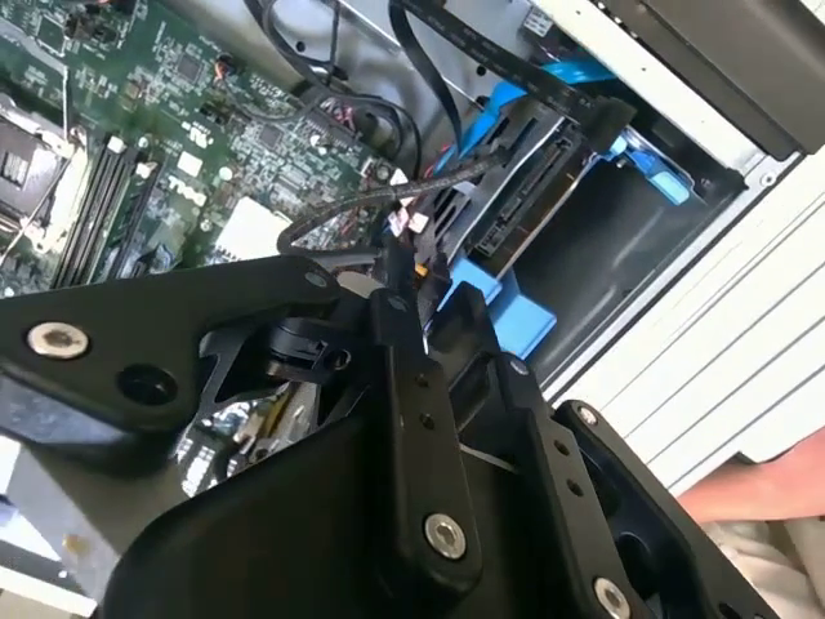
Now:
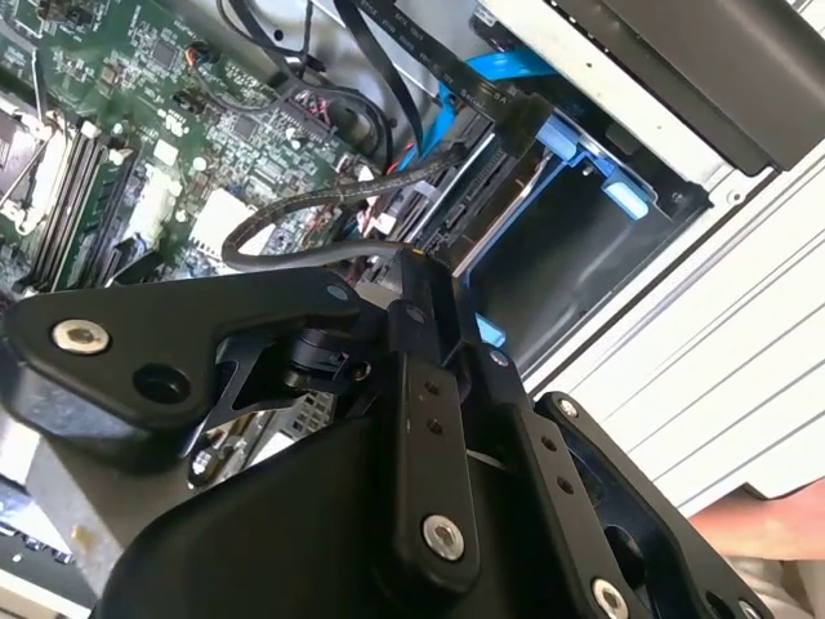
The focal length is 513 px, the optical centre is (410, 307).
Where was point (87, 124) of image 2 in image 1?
[114, 139]
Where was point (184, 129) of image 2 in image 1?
[209, 140]
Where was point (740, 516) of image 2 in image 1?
[735, 481]
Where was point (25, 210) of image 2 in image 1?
[44, 228]
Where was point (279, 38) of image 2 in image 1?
[301, 49]
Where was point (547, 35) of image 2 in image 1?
[607, 45]
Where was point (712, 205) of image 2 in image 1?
[747, 188]
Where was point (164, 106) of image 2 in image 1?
[188, 118]
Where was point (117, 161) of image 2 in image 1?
[145, 175]
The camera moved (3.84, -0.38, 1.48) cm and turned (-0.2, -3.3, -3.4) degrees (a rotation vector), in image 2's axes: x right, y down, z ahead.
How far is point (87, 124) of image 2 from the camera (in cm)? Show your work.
Match in image 1: (114, 139)
Lens distortion: small
Corrected for the turn = (114, 139) rotated by (0.2, 3.3, 3.4) degrees = (162, 126)
Parallax in x = 162 − 87 = 75 px
Pixels from centre = 162 − 410 = -248 px
Depth = (focal length × move right − pixels from centre × move ahead) / parallax = (513 × 3.84 − (-248) × 1.48) / 75 = (1969.92 − (-367.04)) / 75 = 2336.96 / 75 = 31.2 cm
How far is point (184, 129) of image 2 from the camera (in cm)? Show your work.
Match in image 1: (209, 140)
Lens distortion: small
Corrected for the turn = (209, 140) rotated by (0.2, 3.3, 3.4) degrees = (252, 131)
Parallax in x = 252 − 184 = 68 px
Pixels from centre = 252 − 410 = -158 px
Depth = (focal length × move right − pixels from centre × move ahead) / parallax = (513 × 3.84 − (-158) × 1.48) / 68 = (1969.92 − (-233.84)) / 68 = 2203.76 / 68 = 32.4 cm
